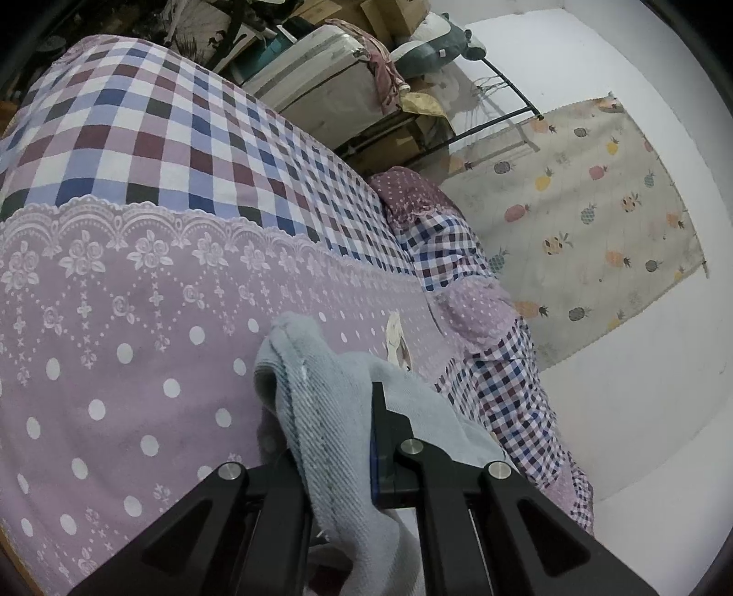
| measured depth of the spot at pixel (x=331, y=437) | 3.1 in |
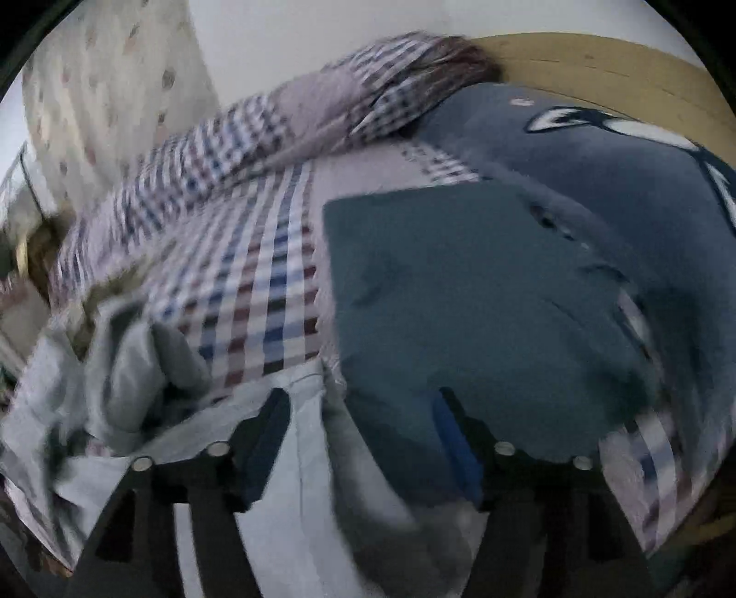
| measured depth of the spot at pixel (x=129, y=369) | 7.0 in |
